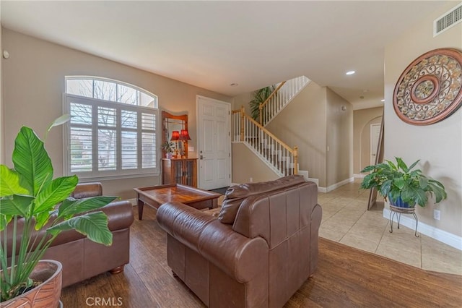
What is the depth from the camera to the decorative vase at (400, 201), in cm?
253.3
